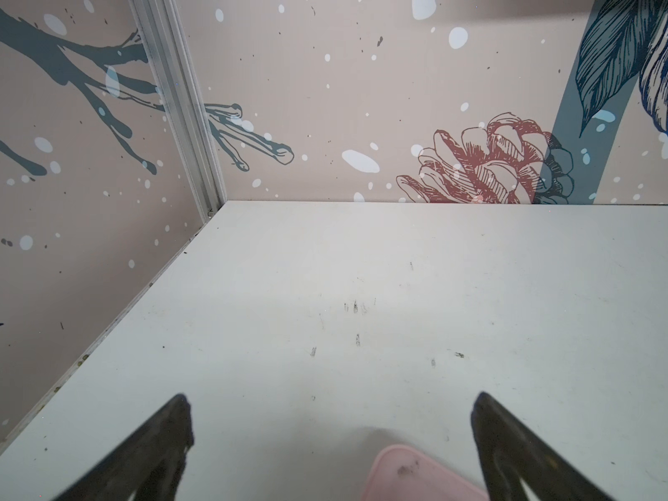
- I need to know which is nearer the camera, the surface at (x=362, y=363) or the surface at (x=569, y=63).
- the surface at (x=362, y=363)
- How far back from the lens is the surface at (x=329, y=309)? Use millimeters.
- 280 millimeters
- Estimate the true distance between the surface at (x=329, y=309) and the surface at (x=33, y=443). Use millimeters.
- 235 millimeters
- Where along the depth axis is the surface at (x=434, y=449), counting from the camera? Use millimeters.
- 184 millimeters
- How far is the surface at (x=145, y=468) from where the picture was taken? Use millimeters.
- 73 millimeters
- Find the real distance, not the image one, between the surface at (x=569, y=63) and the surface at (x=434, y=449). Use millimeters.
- 466 millimeters
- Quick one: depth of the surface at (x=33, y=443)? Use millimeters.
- 196 millimeters
